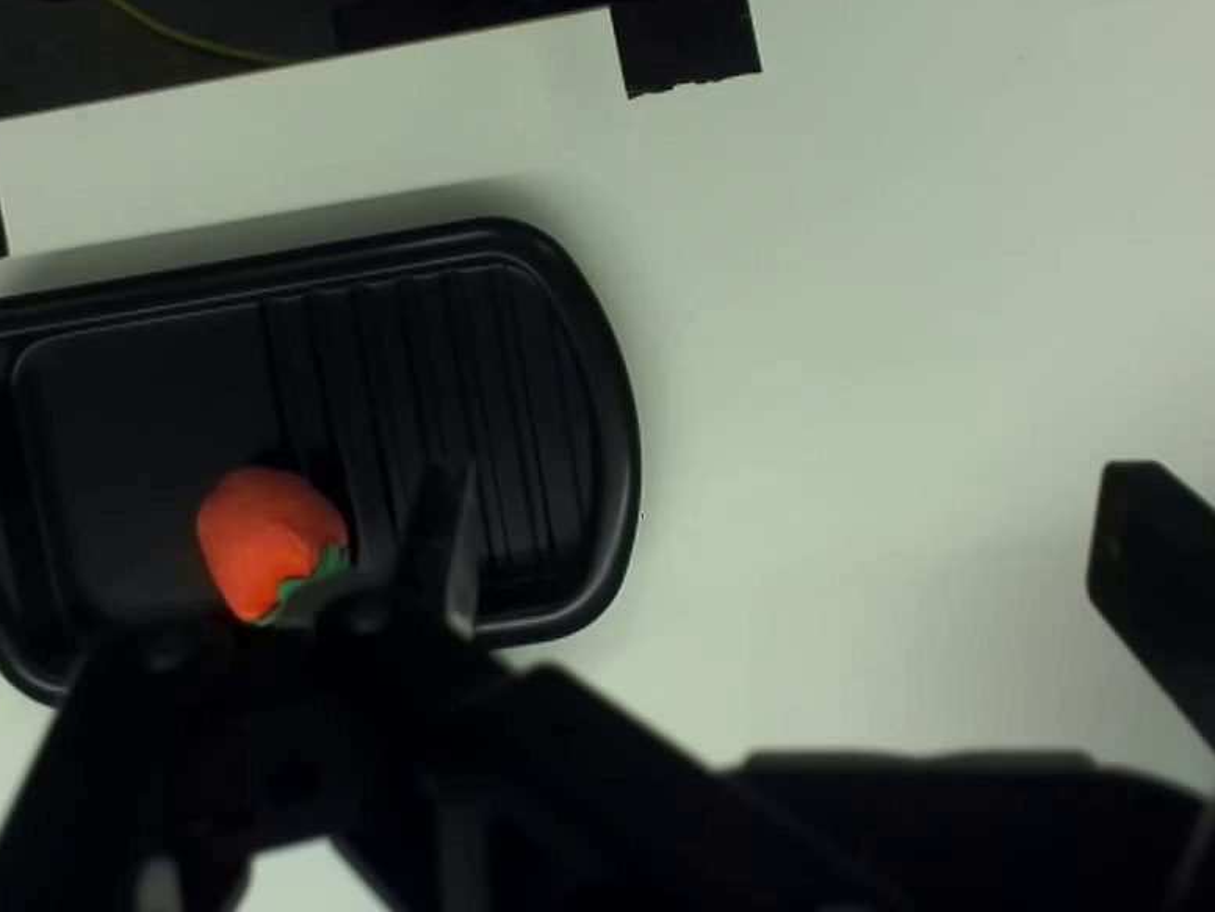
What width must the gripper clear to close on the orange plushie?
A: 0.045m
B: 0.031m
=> A
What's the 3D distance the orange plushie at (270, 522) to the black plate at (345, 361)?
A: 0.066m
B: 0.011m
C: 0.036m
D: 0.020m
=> A
